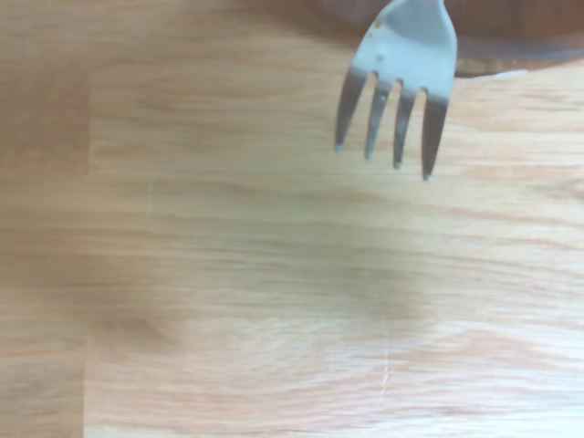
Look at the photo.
- Range to pixel 263,224? Round it. Tell me briefly.
- 20 cm or so.
- Depth estimate for pixel 326,96, please. Round it. Tell me briefly.
- Roughly 21 cm from the viewpoint.
- distance camera pixel 207,233
Round it. Tell me briefly.
- Around 21 cm.
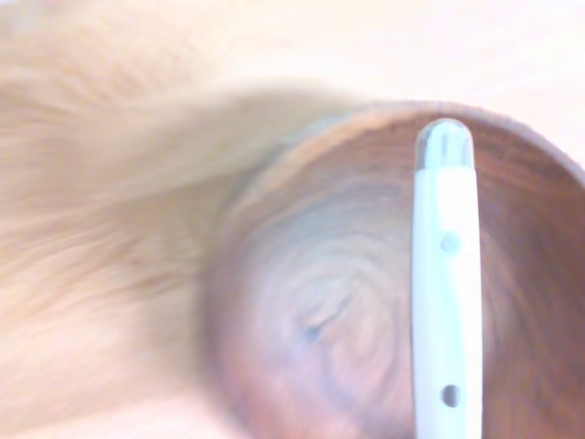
- Range to pixel 26,250? Round it. Tell me briefly.
- 29 cm or so.
- Depth estimate for pixel 89,137, please. Round it. Tell me briefly.
- Roughly 29 cm from the viewpoint.
- distance camera pixel 2,121
Round it. Tell me briefly.
- Around 29 cm.
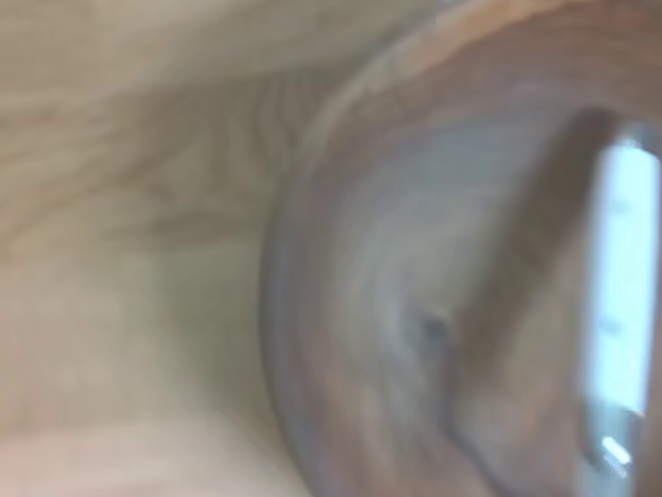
- Range to pixel 603,153? Round it. Tell me briefly.
- 29 cm or so.
- Depth estimate for pixel 14,158, please. Round it. Tell me briefly.
- Roughly 32 cm from the viewpoint.
- distance camera pixel 123,494
Round it. Tell me briefly.
- Around 30 cm.
